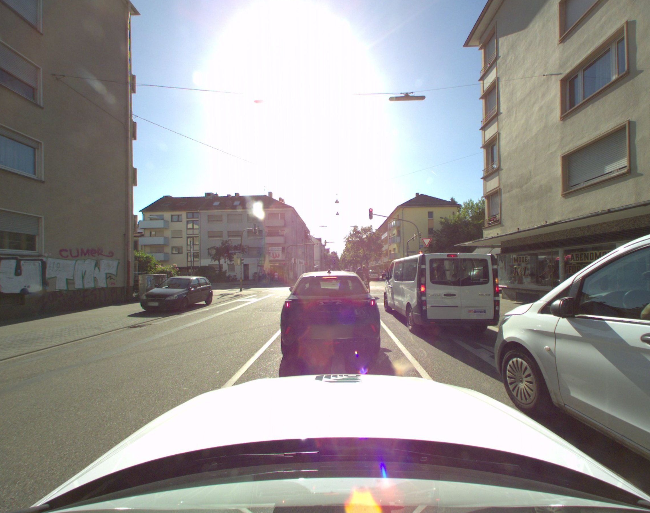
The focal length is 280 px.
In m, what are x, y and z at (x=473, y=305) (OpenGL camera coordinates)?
(3.34, -1.08, -6.08)

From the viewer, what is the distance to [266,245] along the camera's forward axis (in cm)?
4781

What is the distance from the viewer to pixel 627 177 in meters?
7.67

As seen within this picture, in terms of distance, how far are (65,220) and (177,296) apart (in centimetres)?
536

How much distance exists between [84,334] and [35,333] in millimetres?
1251

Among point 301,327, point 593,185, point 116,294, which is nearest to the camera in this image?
point 301,327

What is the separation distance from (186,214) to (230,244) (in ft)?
30.8

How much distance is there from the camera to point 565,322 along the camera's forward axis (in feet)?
7.88

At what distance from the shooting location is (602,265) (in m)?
2.29

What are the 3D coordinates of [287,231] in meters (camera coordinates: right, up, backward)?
(-6.25, 4.08, -47.71)

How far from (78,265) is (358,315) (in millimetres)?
13314

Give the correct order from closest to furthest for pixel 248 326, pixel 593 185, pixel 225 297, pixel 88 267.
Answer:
pixel 248 326
pixel 593 185
pixel 88 267
pixel 225 297

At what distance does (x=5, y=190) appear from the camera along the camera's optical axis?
9685mm

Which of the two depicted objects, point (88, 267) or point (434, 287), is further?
point (88, 267)

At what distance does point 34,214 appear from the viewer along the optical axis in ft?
34.5

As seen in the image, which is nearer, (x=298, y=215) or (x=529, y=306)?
(x=529, y=306)

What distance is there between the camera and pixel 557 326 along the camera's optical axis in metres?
2.45

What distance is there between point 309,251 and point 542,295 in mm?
71661

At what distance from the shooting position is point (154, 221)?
156 ft

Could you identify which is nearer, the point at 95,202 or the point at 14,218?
the point at 14,218

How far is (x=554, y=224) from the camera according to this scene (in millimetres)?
8998

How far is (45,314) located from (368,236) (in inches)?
1880

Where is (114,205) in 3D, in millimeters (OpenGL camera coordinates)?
(-10353, 2471, -14190)
